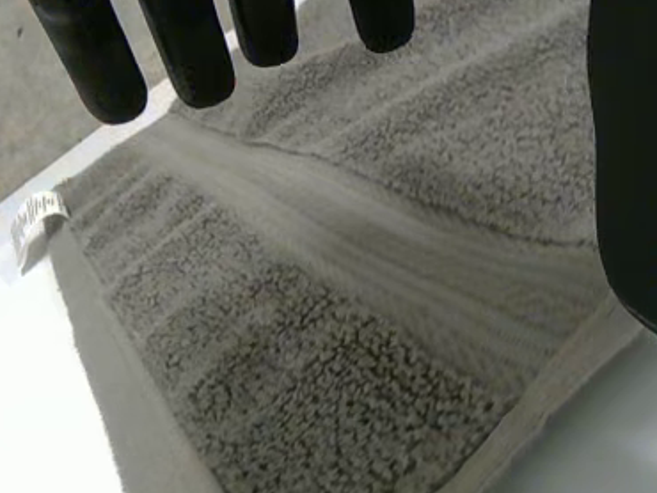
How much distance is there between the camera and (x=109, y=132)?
60.3 centimetres

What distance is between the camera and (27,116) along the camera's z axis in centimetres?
59.9

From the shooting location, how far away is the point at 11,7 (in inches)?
22.55

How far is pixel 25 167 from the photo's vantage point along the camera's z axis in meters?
0.608
